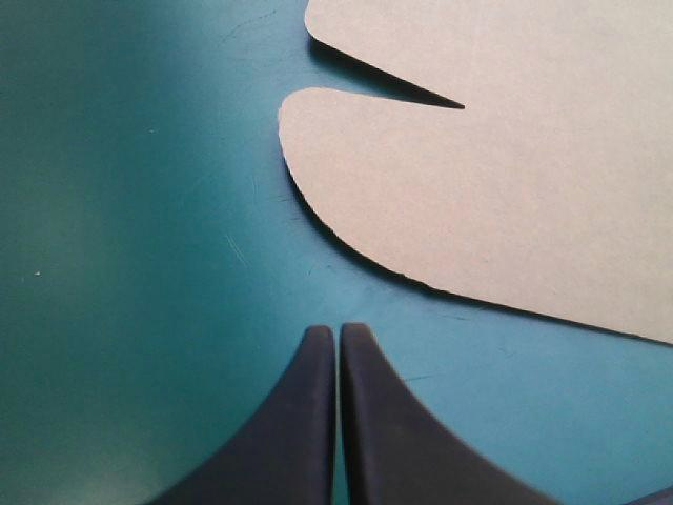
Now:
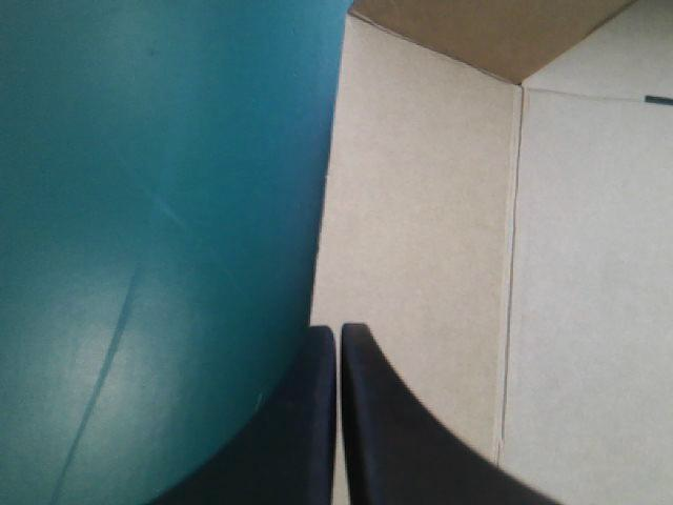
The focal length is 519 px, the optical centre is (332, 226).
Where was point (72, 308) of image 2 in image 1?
out of view
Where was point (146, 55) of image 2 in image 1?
out of view
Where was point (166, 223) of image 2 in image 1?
out of view
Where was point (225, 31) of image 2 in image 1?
out of view
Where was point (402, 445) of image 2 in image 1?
on the gripper
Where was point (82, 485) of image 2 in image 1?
out of view
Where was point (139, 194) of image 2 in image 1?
out of view
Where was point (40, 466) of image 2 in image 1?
out of view
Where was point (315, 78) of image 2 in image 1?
out of view
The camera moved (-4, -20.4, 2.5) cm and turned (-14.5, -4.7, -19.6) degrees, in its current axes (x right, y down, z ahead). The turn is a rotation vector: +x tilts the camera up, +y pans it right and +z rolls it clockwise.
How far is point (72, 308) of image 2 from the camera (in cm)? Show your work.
Same point in image 1: out of view, so can't triangulate
Depth ≈ 24.5 cm
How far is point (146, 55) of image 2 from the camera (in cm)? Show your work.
Same point in image 1: out of view, so can't triangulate
Depth ≈ 26.5 cm
